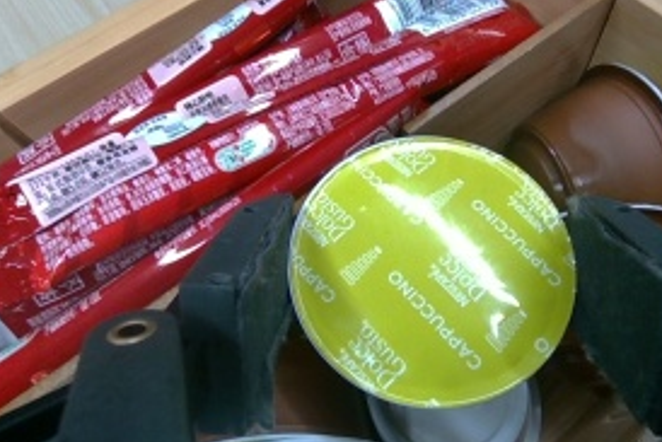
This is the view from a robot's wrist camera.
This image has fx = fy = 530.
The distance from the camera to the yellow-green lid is 0.081 meters.
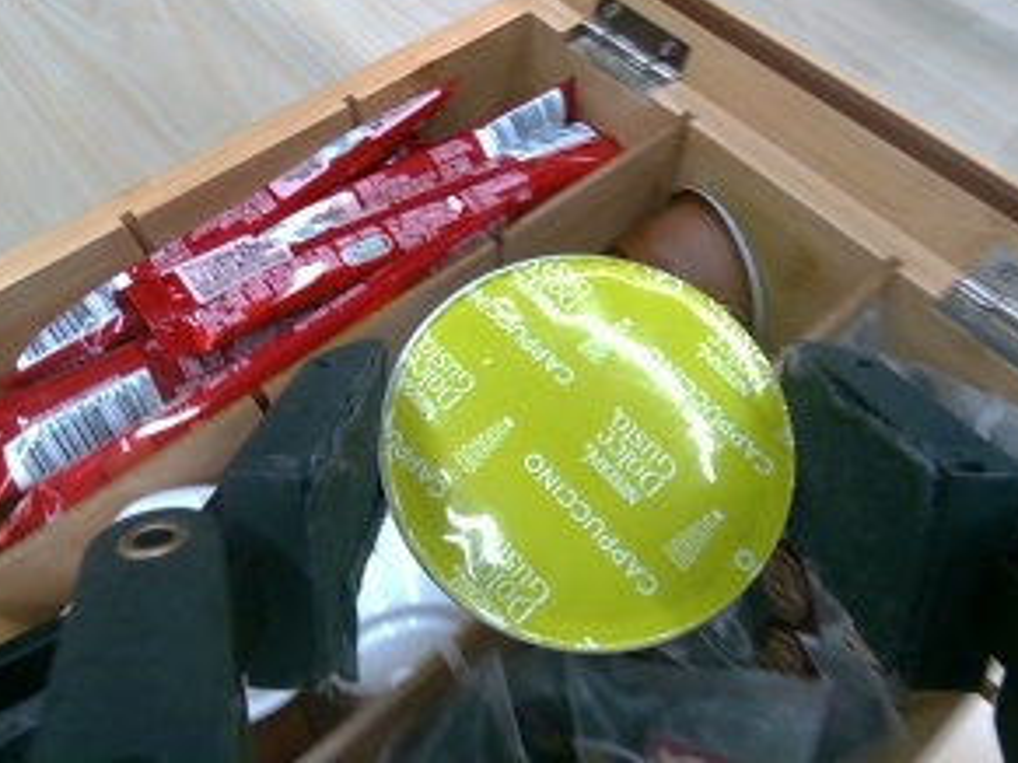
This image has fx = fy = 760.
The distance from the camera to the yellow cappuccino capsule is 0.084 meters.
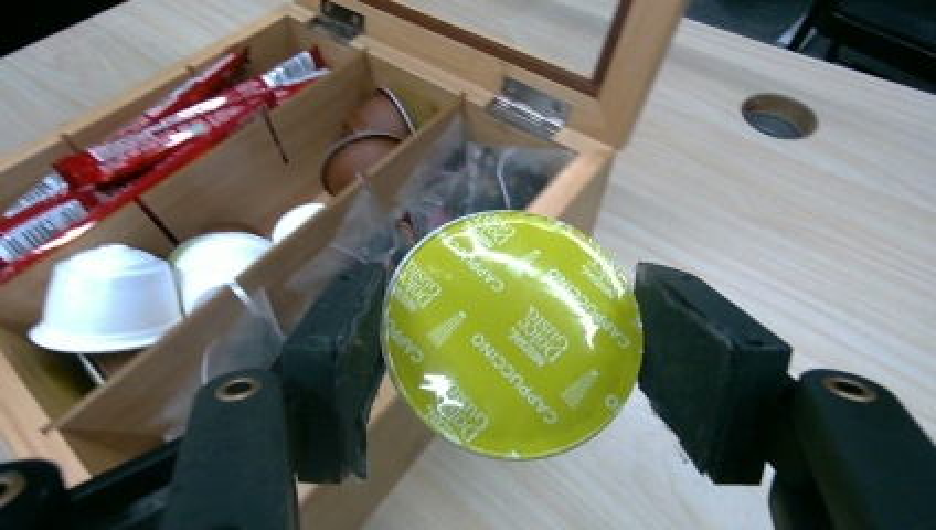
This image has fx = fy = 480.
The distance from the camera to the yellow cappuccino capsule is 0.080 meters.
